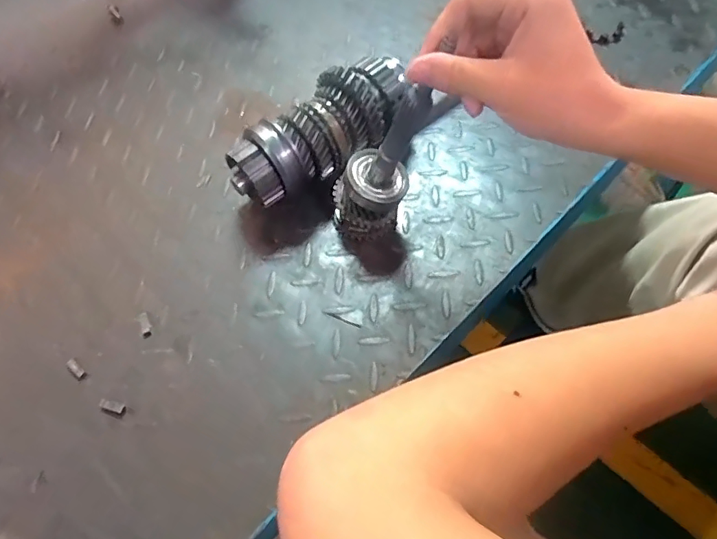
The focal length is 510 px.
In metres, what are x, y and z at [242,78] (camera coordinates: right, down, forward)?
(-0.129, -0.213, 0.570)

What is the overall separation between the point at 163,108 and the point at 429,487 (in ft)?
1.638

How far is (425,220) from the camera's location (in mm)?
444

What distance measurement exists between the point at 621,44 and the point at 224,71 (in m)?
0.431

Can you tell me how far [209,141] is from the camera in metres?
0.524

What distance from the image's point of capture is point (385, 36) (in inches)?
23.44

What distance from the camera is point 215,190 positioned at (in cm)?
47.3

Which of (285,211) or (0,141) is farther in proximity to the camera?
(0,141)

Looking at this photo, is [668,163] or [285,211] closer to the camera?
[668,163]

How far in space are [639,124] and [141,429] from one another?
37.6 centimetres

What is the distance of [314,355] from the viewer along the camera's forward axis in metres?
0.382

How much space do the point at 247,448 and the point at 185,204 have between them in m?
0.232

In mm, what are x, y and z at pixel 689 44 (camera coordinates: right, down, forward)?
(353, -240, 547)

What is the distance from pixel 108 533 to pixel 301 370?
0.512 ft

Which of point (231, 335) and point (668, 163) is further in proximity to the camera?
point (231, 335)

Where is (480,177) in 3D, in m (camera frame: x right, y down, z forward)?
(0.112, -0.085, 0.470)

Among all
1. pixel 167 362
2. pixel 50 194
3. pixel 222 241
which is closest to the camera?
pixel 167 362

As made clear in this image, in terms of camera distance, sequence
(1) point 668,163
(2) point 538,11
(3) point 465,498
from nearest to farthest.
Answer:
(3) point 465,498, (2) point 538,11, (1) point 668,163

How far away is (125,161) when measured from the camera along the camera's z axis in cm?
50.3

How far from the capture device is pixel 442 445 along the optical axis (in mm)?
209

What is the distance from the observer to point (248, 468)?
339mm

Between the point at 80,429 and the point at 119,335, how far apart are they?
73 millimetres

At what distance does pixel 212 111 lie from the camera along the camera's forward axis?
0.548m
